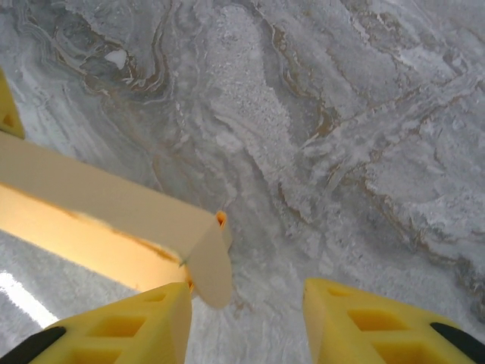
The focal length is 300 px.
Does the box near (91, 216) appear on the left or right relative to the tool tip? left
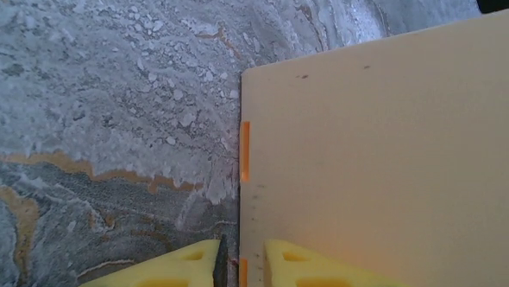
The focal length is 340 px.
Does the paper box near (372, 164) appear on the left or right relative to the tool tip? right
